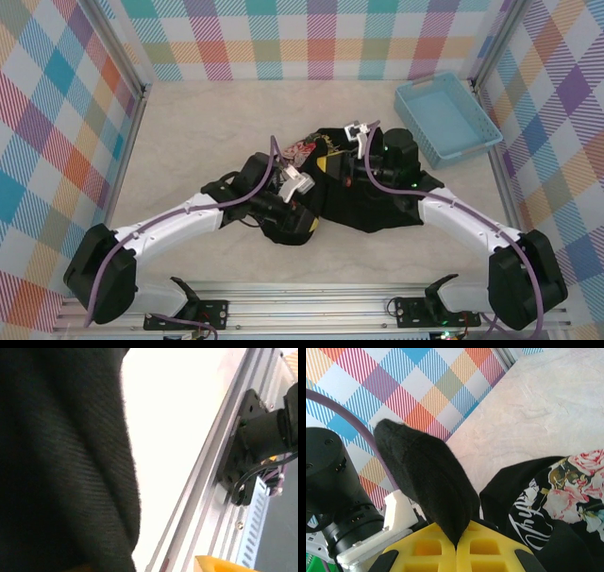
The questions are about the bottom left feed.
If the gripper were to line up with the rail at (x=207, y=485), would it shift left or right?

right

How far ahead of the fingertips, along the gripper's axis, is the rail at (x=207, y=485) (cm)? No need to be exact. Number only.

23

